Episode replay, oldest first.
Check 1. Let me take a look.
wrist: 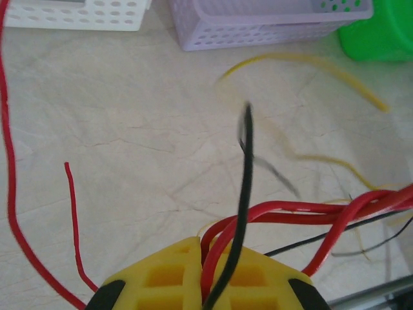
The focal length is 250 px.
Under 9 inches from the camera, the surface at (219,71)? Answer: no
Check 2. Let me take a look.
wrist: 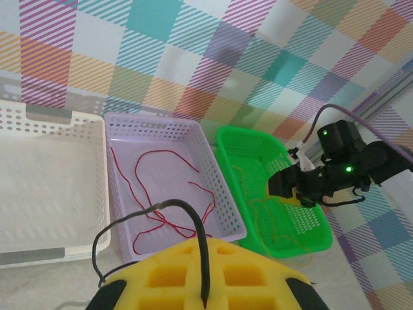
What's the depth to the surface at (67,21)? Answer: 18.5 inches
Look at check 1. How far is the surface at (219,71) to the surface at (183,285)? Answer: 11.9 inches
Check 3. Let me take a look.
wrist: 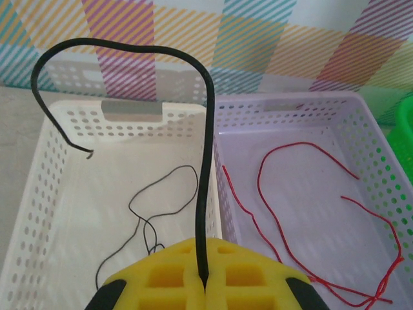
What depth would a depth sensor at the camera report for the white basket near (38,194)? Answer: 11.3 inches
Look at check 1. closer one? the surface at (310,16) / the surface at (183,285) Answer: the surface at (183,285)
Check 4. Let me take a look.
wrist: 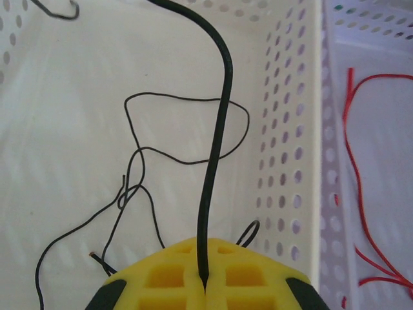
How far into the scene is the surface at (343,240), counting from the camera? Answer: 5.6 inches
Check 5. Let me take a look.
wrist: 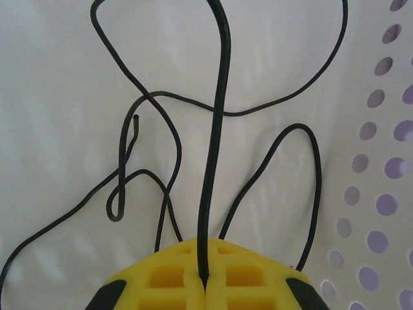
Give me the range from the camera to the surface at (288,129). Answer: 4.8 inches
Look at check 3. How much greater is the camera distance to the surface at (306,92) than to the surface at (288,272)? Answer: 12.8 inches
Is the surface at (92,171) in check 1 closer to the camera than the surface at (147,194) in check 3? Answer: yes
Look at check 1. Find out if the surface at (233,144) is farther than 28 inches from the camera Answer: no
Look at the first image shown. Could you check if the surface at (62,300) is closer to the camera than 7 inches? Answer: no
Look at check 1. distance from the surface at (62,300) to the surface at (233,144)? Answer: 9.7 inches
